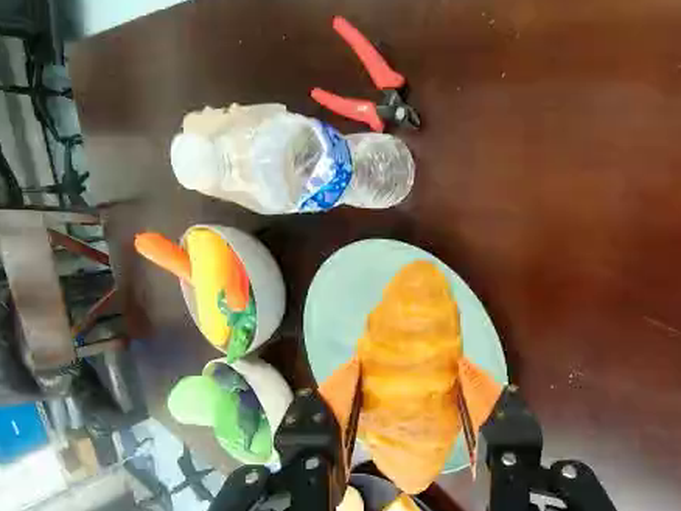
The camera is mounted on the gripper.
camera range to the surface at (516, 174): 28 cm
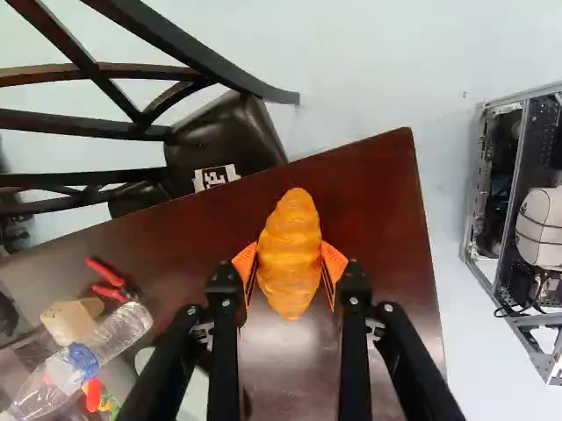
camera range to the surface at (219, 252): 26 cm
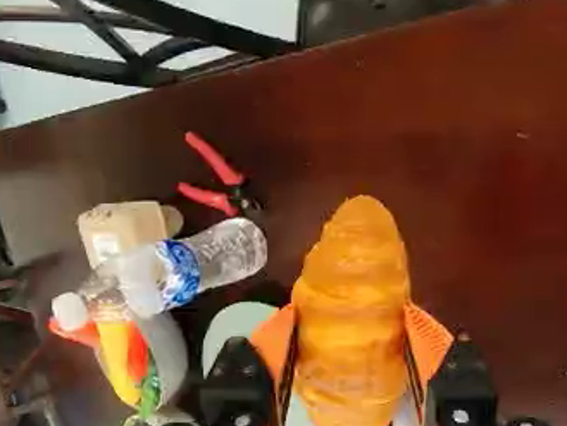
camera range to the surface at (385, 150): 33 cm
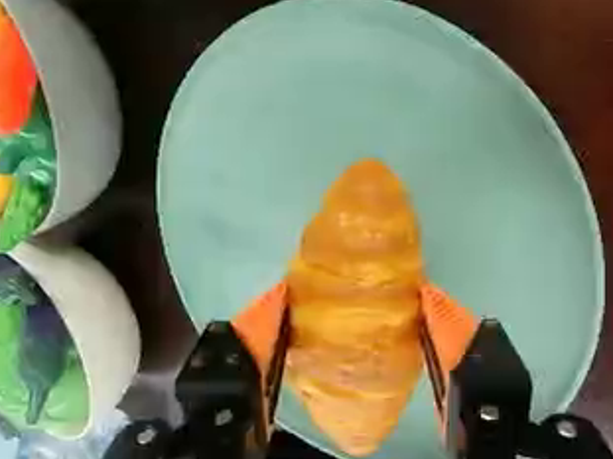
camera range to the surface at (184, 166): 29 cm
